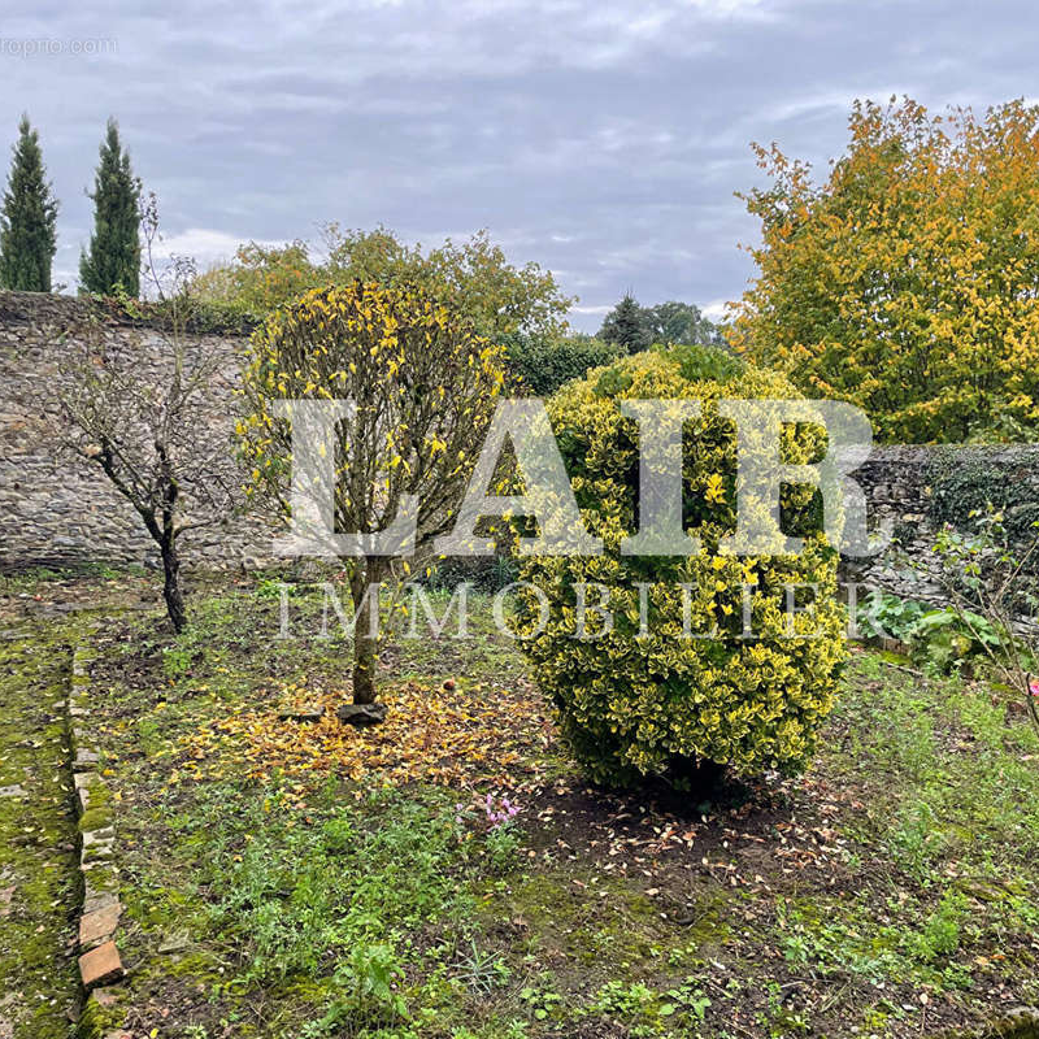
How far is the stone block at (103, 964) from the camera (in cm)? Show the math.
Opposite edges: (79, 971), (121, 958)
Real size ~ 14.8 cm
Size in the image = sqrt((121 - 79)**2 + (971 - 958)**2) = 44 px
Focal length ~ 800 px
Depth = focal length * real size / size in the image = 800 * 14.8 / 44 = 269.1 cm
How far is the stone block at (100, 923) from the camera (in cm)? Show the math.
Opposite edges: (79, 926), (122, 911)
Real size ~ 16.9 cm
Size in the image = sqrt((122 - 79)**2 + (926 - 911)**2) = 46 px
Depth = focal length * real size / size in the image = 800 * 16.9 / 46 = 293.9 cm
